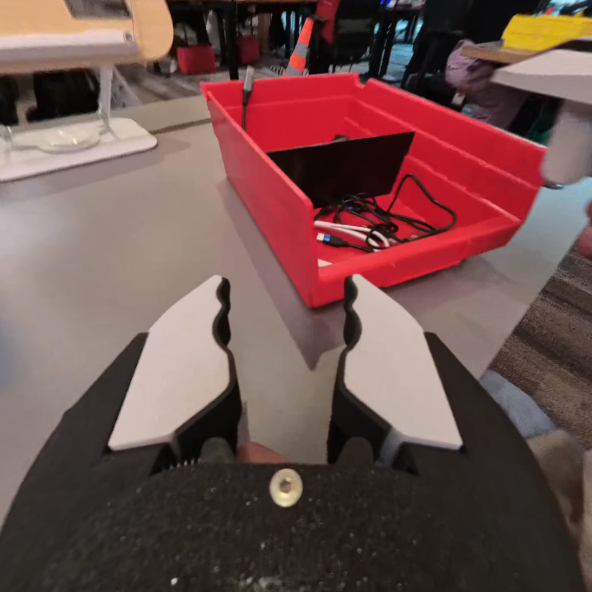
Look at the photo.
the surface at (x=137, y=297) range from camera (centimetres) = 23.0
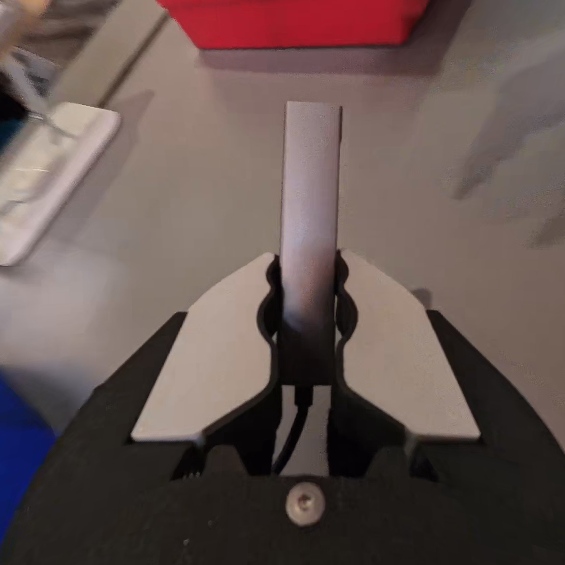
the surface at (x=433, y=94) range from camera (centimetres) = 23.2
